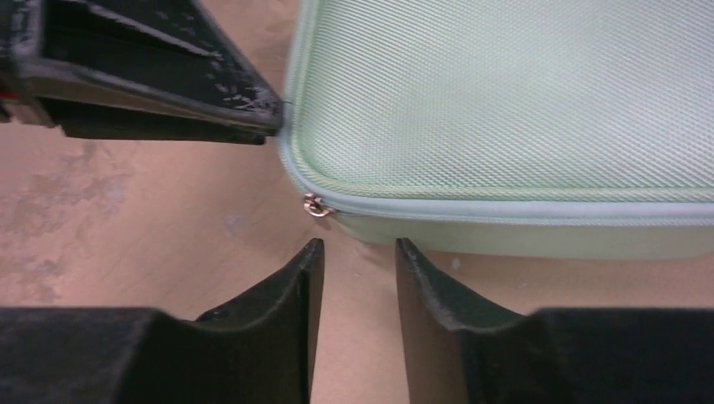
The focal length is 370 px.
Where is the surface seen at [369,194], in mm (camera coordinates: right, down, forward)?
(2, -5, 140)

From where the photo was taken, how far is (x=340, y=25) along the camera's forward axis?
0.171m

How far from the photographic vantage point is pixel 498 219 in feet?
0.426

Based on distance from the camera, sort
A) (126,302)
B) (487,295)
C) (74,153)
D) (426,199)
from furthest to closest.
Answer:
1. (74,153)
2. (126,302)
3. (487,295)
4. (426,199)

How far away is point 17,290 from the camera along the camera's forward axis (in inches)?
10.86

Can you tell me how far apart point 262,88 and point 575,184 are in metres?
0.121

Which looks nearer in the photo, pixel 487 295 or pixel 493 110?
pixel 493 110

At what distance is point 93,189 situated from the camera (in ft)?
0.940

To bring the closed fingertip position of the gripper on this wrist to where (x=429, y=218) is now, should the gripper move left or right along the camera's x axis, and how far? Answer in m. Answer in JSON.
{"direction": "right", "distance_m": 0.026}

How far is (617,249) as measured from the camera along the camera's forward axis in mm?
162

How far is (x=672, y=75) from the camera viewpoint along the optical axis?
12.5 cm

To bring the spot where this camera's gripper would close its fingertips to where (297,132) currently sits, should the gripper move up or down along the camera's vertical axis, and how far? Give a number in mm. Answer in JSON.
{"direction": "up", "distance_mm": 48}

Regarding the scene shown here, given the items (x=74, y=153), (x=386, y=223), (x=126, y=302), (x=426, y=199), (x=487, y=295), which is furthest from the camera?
(x=74, y=153)

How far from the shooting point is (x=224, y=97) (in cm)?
13.5

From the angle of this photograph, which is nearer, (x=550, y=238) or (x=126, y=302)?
(x=550, y=238)

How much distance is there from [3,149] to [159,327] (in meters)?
0.416

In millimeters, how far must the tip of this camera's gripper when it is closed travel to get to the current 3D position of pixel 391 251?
77

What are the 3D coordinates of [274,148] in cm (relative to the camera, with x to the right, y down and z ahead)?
(-6.4, -4.3, 26.1)

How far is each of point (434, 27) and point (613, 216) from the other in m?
0.103

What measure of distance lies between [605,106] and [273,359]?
0.440 feet

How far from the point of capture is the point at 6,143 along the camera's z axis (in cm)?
32.1

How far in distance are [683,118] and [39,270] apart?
1.296 ft

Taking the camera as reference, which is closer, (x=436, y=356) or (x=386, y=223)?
(x=436, y=356)

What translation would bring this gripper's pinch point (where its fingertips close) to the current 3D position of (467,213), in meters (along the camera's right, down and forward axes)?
(0.039, -0.013, -0.018)

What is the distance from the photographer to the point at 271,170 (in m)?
0.257

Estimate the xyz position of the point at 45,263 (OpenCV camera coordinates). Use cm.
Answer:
(-24.4, 4.3, 27.7)
